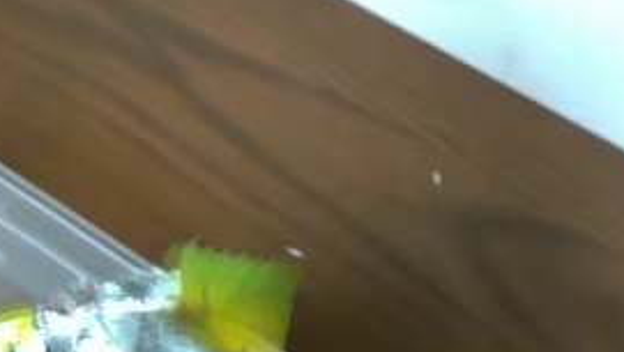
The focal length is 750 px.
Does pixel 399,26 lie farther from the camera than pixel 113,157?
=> Yep.
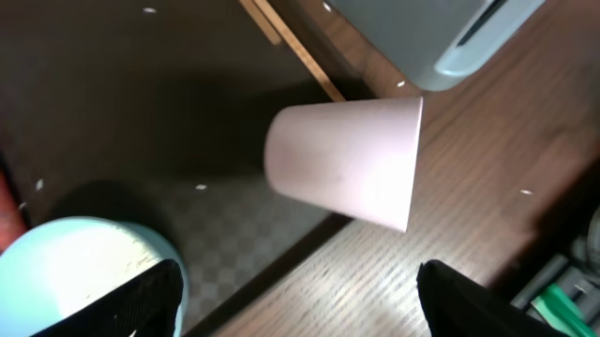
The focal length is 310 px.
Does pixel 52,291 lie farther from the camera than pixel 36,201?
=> Nope.
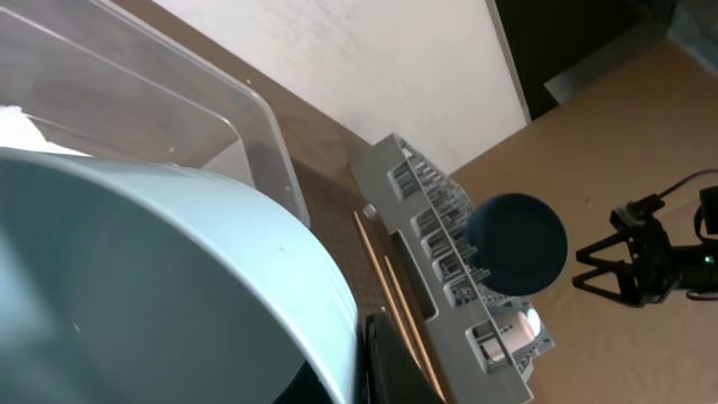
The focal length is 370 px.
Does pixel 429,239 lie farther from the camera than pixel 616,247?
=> Yep.
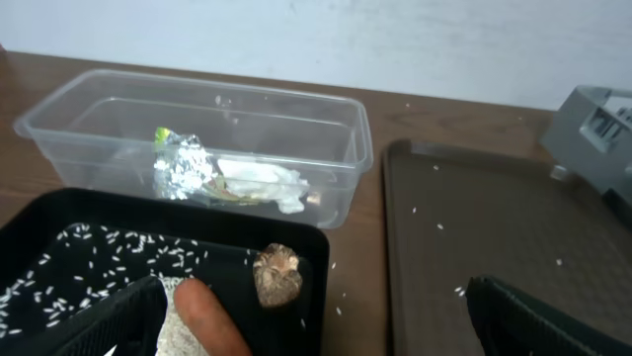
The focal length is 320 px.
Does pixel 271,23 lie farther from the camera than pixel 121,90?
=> Yep.
